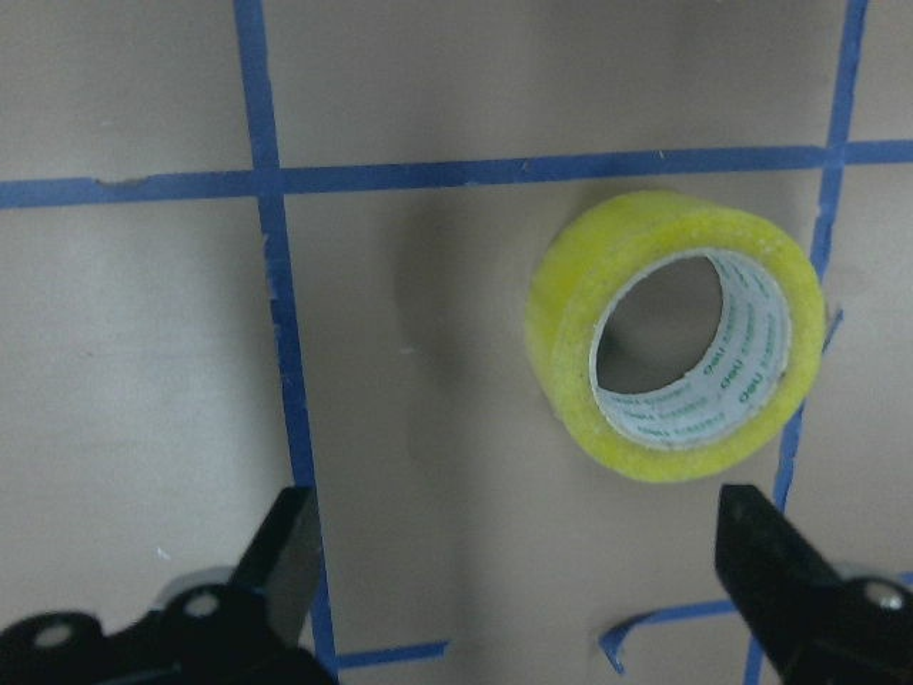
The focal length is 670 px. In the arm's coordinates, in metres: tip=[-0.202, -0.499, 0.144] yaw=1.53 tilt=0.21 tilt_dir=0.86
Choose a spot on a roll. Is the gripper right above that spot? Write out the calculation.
Roll: at (695, 427)
Going straight down, the gripper lands at: (446, 324)
Error right in the picture ≈ 0.102 m
Error up in the picture ≈ -0.042 m
Picture right, in the arm's axes = (cos(yaw), sin(yaw)) = (cos(1.53), sin(1.53)) = (0.041, 0.999)
Picture up, in the arm's axes = (-sin(yaw), cos(yaw)) = (-0.999, 0.041)
Move = error right × picture right + error up × picture up = 0.102 × (0.041, 0.999) + (-0.042) × (-0.999, 0.041) = (0.046, 0.100) m
Goal = tip + move = (-0.202, -0.499) + (0.046, 0.100) = (-0.156, -0.399) m
Distance to move = √(0.046² + 0.100²) = 0.110 m
Lined up (within 0.02 m)? 0.110 ≥ 0.02, so no
